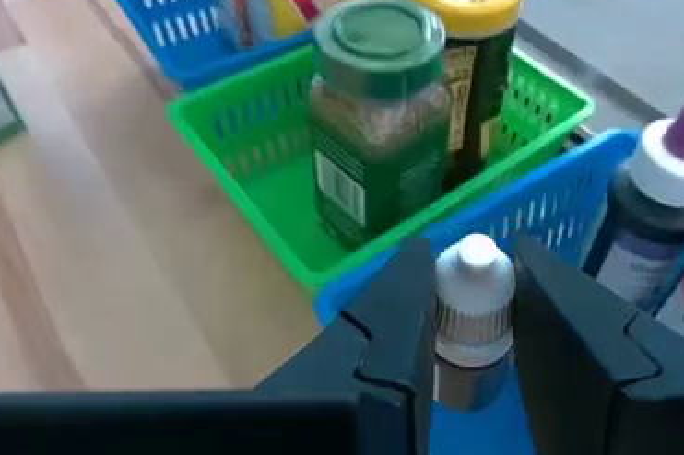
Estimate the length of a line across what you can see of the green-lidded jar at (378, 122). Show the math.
Physical span ≈ 5.1 cm
Endpoints: (310, 122), (448, 122)
Apparent span = 448 − 310 = 138 px
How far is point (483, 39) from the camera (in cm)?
23.2
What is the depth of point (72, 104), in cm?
32.9
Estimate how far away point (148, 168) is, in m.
0.299
